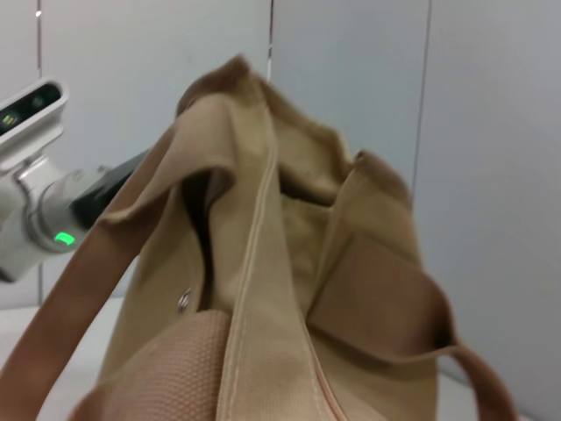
Which is nearer to the camera, would you say: the point at (x=417, y=24) or the point at (x=60, y=19)? Answer in a sentence. Weighing the point at (x=417, y=24) against the point at (x=60, y=19) for camera distance, the nearer is the point at (x=417, y=24).
Depth check: which is nearer the camera, the point at (x=181, y=82) or the point at (x=41, y=22)? Answer in a sentence. Comparing the point at (x=181, y=82) and the point at (x=41, y=22), the smaller distance from the camera belongs to the point at (x=41, y=22).
Could you check which is nearer to the camera, the point at (x=362, y=85) or the point at (x=42, y=167)? Answer in a sentence. When the point at (x=362, y=85) and the point at (x=42, y=167) are compared by distance to the camera, the closer is the point at (x=42, y=167).
For the log: distance between the point at (x=417, y=24) and the point at (x=181, y=82)? Answer in a sentence. The distance from the point at (x=417, y=24) to the point at (x=181, y=82) is 424 millimetres.
Give me the direct distance from the point at (x=362, y=85) to the point at (x=41, y=22). Answer in a sentence. The distance separating the point at (x=362, y=85) and the point at (x=41, y=22) is roughly 498 millimetres.
